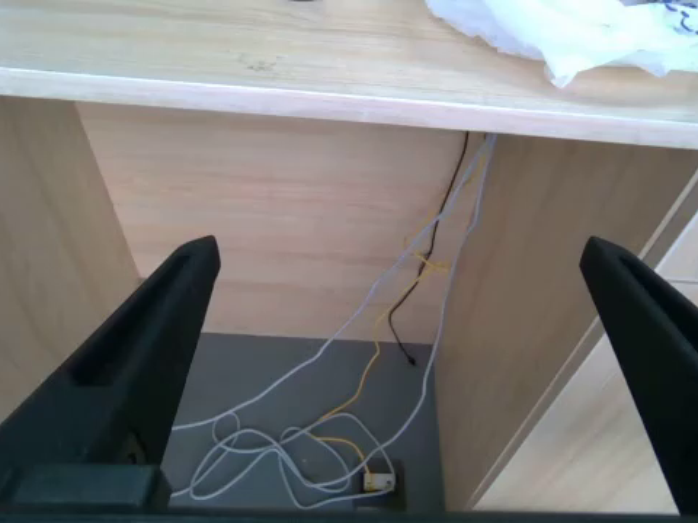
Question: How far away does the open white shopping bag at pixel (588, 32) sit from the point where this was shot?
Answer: 33.1 cm

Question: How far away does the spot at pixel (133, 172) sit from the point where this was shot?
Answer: 100.3 cm

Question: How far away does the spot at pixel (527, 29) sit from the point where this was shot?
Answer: 32.1 cm

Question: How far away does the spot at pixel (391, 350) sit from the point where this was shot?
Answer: 132.3 cm

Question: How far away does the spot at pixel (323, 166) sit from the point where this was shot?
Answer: 96.4 cm

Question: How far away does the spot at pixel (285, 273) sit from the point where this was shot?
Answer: 118.0 cm

